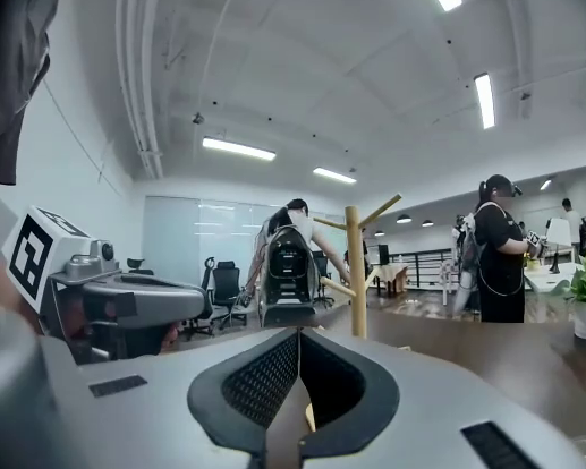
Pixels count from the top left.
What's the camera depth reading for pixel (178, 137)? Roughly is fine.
2.9 m, roughly.
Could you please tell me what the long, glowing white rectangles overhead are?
Ceiling lights
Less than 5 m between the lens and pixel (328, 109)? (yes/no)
Yes.
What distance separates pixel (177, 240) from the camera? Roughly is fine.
3.0 m or so.
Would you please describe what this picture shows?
A wide-angle view from a gripper over a dark tabletop shows a wooden stand with branching pegs, another device with a black-and-white marker on the left, and people working in a bright room with office chairs.
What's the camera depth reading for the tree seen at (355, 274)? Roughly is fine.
About 0.2 m.
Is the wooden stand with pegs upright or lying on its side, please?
Upright
